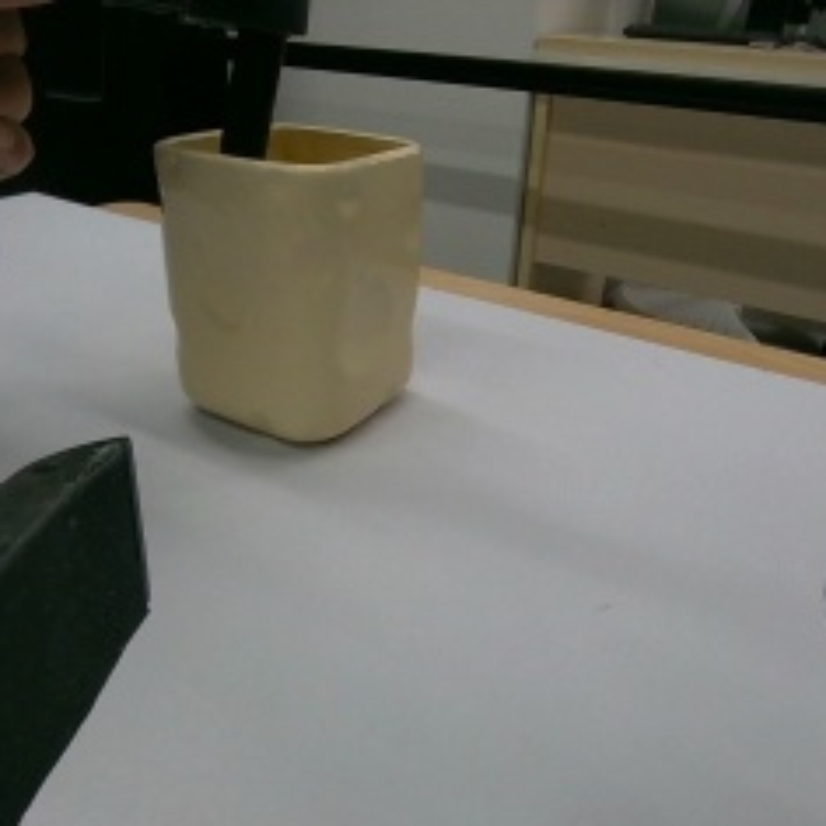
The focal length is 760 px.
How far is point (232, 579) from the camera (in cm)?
23.8
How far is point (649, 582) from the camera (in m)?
0.247
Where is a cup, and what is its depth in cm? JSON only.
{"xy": [292, 225], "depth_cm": 25.9}
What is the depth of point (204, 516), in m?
0.267
